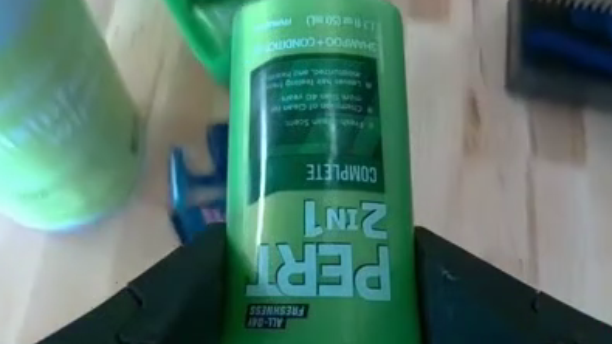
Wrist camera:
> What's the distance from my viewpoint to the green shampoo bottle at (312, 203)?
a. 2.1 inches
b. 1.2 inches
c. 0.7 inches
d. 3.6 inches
d.
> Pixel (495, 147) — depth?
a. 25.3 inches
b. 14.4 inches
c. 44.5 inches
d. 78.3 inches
b.
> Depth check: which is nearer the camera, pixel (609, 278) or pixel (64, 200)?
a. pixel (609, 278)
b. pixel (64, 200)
b.
